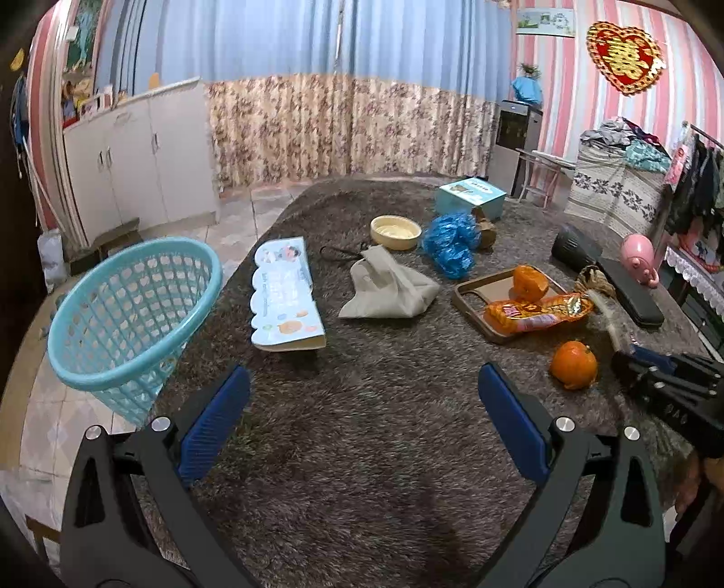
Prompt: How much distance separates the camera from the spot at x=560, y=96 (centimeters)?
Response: 171.5 centimeters.

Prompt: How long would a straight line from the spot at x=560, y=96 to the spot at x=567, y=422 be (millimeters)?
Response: 3175 millimeters.

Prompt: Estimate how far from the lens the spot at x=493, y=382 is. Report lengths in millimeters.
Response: 95 millimeters.

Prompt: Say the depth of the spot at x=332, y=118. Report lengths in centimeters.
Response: 197.4 centimeters.

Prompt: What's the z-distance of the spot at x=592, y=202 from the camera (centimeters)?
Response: 150.0 centimeters.

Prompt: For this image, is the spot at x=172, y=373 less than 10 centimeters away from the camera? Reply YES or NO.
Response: NO.

